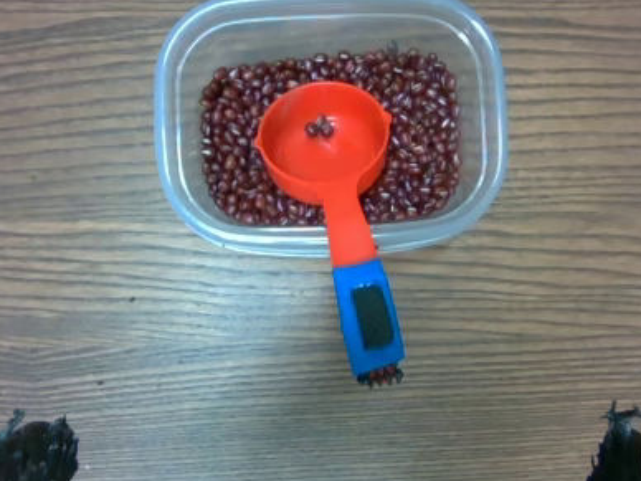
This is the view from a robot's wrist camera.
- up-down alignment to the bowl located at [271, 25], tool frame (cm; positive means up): +6.5
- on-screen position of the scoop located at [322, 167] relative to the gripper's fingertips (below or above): above
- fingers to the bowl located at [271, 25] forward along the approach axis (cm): 20.3
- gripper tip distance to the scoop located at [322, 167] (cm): 19.0
